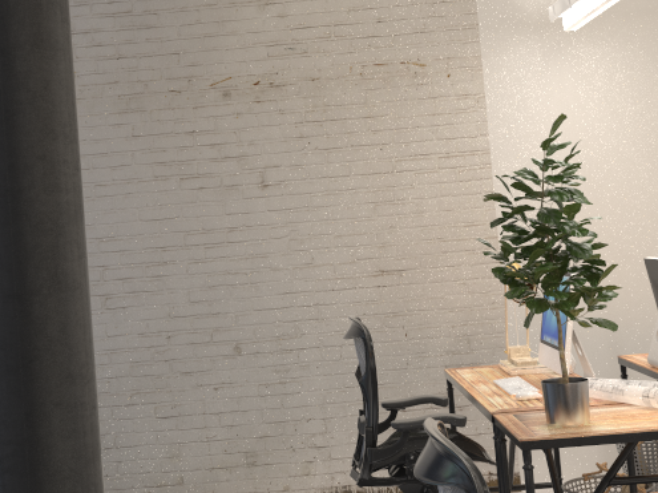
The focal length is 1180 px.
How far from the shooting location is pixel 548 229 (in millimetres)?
4107

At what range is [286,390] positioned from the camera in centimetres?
640

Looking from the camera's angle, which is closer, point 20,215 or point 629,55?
point 20,215

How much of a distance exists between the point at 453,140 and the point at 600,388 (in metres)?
2.17

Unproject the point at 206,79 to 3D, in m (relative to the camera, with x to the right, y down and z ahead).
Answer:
(-0.67, -0.91, 6.36)

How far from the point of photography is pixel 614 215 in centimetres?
644

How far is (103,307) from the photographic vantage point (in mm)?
6363

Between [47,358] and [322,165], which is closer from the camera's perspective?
[47,358]

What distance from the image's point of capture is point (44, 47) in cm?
499

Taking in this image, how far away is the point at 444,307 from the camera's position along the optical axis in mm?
6423

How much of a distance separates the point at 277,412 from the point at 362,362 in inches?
62.1

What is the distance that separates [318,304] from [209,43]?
154 centimetres

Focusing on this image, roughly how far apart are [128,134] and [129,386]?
1359 millimetres

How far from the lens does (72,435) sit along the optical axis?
16.5 feet

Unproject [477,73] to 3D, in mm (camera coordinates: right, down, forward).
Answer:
(807, -940, 6408)

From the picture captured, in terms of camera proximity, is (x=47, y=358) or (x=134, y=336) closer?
(x=47, y=358)

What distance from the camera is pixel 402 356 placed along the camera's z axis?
6418mm

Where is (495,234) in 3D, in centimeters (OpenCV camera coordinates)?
(89, -7, 643)

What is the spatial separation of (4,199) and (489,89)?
9.09 ft

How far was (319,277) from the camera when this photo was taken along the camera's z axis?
640 cm

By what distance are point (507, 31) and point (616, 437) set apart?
119 inches
